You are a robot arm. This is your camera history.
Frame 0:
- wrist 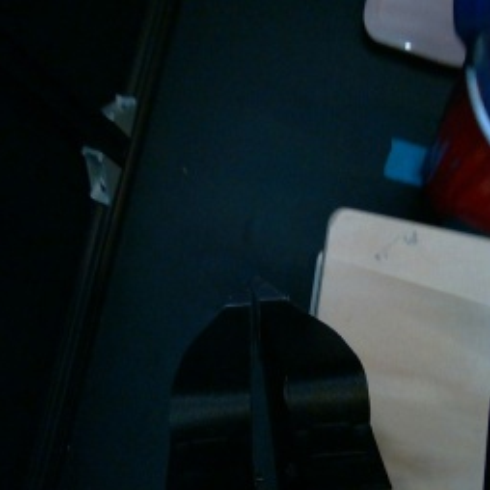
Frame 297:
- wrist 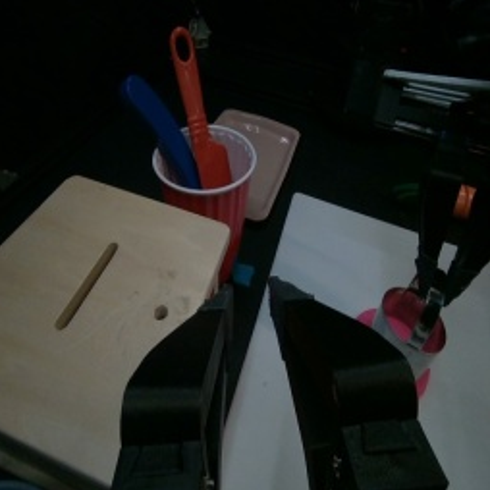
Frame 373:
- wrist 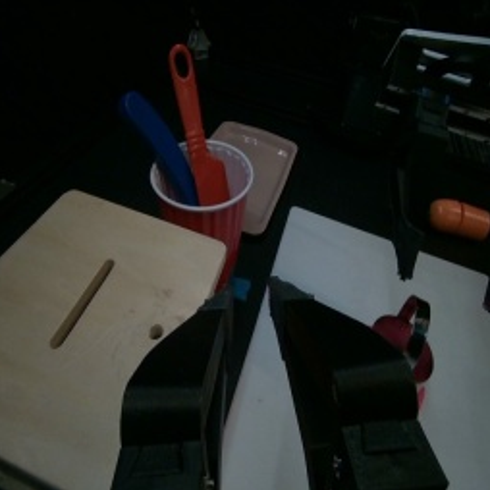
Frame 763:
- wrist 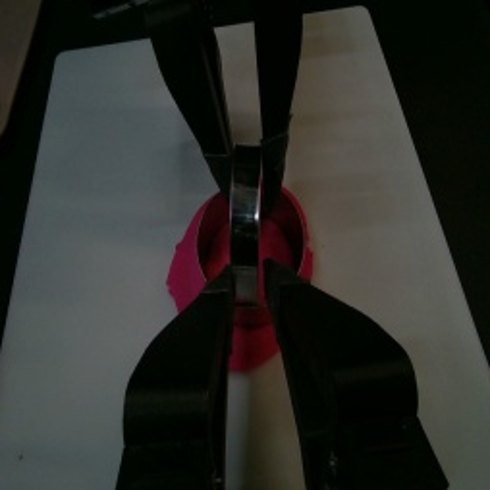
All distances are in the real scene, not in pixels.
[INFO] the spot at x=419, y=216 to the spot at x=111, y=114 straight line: 0.21 m
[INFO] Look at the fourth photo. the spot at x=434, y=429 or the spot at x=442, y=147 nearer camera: the spot at x=434, y=429
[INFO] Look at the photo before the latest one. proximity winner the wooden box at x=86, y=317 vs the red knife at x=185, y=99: the wooden box
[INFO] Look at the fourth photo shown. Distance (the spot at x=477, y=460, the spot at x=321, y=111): 0.17 m
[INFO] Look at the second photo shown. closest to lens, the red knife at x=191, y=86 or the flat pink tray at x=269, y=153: the red knife
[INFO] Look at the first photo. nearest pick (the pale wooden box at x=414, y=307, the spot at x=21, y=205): the pale wooden box at x=414, y=307
